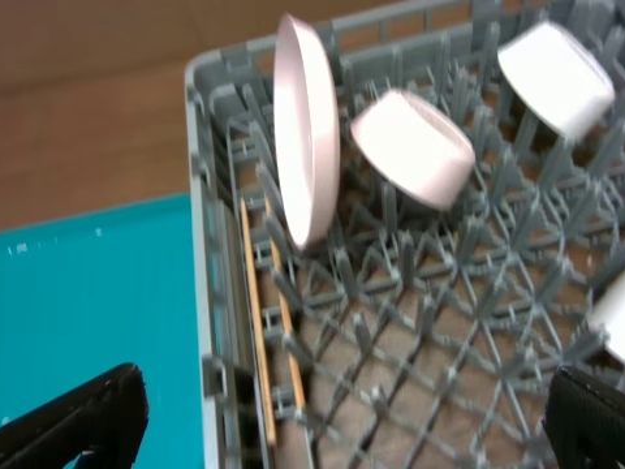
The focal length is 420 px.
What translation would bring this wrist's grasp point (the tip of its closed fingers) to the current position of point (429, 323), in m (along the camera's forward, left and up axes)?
(0.259, -0.092, -0.041)

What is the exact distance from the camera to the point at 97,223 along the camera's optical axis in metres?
0.506

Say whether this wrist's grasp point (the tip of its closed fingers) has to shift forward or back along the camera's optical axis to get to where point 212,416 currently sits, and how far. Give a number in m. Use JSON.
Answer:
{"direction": "forward", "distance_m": 0.189}

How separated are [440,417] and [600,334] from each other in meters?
0.141

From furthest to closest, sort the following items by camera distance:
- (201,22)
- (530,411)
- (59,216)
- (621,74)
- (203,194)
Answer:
(201,22)
(59,216)
(621,74)
(203,194)
(530,411)

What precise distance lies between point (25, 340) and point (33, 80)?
1.345 feet

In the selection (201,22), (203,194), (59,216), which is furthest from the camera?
(201,22)

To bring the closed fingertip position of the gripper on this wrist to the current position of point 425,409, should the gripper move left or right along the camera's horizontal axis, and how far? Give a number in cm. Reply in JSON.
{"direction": "right", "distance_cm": 8.7}

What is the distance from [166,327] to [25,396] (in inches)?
5.69

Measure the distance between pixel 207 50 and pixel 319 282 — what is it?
0.419 meters

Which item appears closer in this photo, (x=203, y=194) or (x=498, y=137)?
(x=203, y=194)

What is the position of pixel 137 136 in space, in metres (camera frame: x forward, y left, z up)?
(0.572, 0.228, 0.129)

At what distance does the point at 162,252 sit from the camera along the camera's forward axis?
1.557ft

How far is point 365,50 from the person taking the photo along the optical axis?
0.476 meters

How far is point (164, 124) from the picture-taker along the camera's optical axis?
22.56 inches

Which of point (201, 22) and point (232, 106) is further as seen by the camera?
point (201, 22)

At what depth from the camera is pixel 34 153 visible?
59.4cm

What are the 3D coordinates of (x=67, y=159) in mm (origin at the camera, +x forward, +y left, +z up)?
(575, 319, 98)

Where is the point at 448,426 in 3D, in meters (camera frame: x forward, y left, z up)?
(0.333, -0.110, -0.155)

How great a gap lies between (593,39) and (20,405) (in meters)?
0.716

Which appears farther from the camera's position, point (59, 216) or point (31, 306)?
point (59, 216)

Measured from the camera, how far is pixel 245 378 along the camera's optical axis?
0.359 m

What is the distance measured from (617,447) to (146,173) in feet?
1.788

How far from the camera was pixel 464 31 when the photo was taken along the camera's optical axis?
1.517 feet

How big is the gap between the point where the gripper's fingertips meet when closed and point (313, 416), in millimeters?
263

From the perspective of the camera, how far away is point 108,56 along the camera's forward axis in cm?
63.2

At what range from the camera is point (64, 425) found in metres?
0.072
